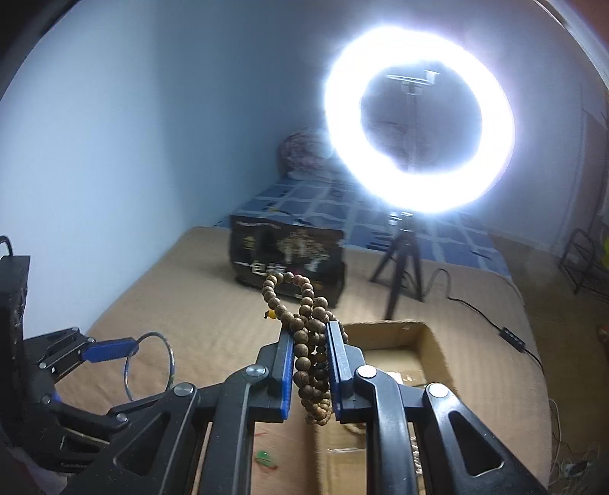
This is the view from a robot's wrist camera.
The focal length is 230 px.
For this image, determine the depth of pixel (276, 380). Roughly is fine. 7cm or so.
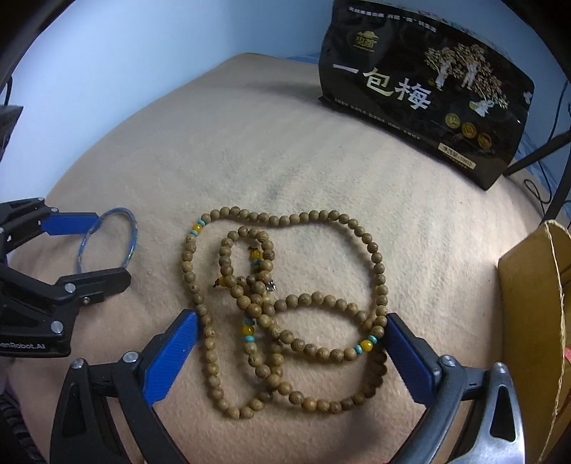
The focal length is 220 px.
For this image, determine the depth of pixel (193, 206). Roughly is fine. 14cm or so.
